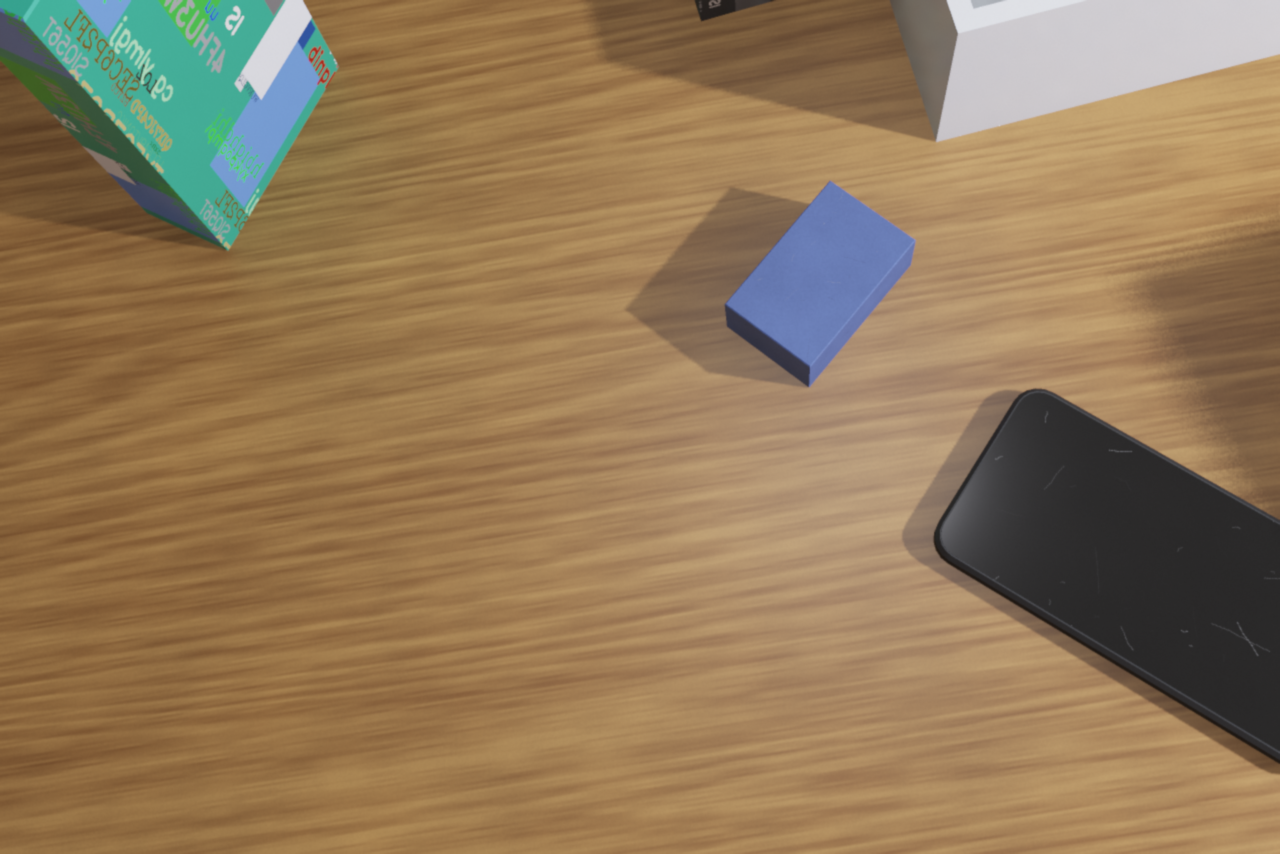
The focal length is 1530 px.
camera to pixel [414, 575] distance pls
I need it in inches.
20.8

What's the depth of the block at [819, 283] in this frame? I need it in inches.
20.5

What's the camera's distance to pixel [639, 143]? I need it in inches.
22.3

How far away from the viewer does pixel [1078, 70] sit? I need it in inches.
20.8

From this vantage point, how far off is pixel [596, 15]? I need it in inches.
23.0

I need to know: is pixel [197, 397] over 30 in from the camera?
No

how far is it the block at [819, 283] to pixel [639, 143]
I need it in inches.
3.8

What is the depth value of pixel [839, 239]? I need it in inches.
20.7

